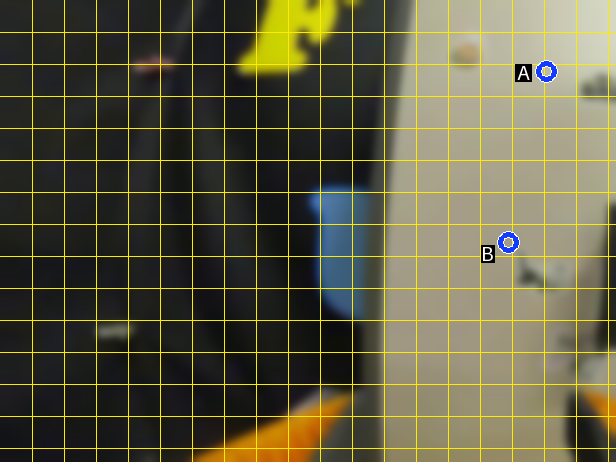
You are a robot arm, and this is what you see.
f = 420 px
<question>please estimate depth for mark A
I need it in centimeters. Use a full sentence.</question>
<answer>The depth of mark A is 31.0 centimetres.</answer>
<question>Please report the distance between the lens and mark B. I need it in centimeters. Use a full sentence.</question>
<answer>From the lens, mark B is about 33.0 centimetres away.</answer>
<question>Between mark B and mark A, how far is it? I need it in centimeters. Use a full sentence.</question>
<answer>Measured in 3D, the distance from mark A to mark B is 19.5 centimetres.</answer>
